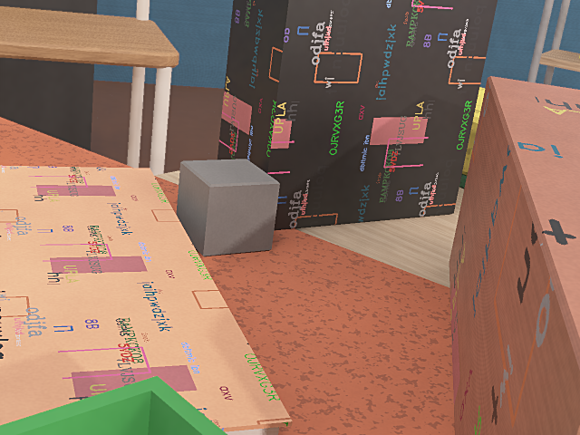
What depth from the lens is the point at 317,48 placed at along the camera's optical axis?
0.916 feet

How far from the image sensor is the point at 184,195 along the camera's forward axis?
279 mm

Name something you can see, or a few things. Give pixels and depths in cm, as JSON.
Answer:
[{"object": "block", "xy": [227, 206], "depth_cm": 26.6}]

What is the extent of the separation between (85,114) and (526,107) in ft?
7.41

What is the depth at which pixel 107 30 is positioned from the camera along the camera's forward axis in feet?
5.76

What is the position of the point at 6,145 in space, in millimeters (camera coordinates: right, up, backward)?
(-117, 30, -351)

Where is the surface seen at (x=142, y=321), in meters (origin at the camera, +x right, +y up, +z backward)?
(-0.034, -0.024, -0.198)

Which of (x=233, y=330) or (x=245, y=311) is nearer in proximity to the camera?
(x=233, y=330)

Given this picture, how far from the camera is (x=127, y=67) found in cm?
337.7

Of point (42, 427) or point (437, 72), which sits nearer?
point (42, 427)

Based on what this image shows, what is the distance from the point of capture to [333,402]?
200mm

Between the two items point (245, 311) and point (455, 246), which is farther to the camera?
point (455, 246)

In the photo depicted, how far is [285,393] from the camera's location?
0.20m

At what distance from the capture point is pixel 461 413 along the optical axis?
0.19 meters

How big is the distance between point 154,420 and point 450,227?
0.726 ft

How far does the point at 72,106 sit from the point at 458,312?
222.8 centimetres

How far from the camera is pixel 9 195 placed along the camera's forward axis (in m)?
0.26

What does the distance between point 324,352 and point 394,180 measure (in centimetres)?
11.1
